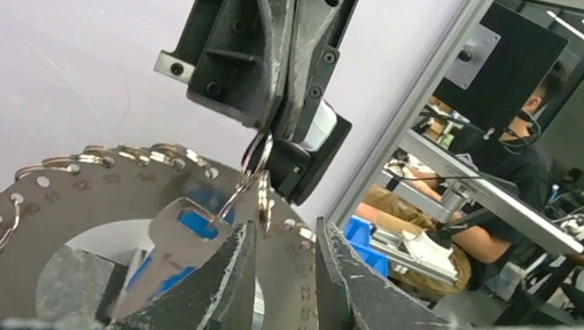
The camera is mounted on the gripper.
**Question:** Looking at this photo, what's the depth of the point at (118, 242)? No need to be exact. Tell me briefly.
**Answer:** From the viewpoint of this photo, the point at (118, 242) is 87 centimetres away.

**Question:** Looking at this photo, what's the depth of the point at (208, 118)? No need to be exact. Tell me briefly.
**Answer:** From the viewpoint of this photo, the point at (208, 118) is 81 centimetres away.

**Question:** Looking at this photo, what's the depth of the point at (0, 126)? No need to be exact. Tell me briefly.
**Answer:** From the viewpoint of this photo, the point at (0, 126) is 78 centimetres away.

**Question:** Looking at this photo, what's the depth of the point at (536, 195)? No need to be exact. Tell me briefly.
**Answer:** From the viewpoint of this photo, the point at (536, 195) is 152 centimetres away.

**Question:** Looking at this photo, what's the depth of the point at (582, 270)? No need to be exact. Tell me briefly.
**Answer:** From the viewpoint of this photo, the point at (582, 270) is 376 centimetres away.

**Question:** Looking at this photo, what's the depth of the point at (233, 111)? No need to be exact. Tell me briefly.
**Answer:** From the viewpoint of this photo, the point at (233, 111) is 20 centimetres away.

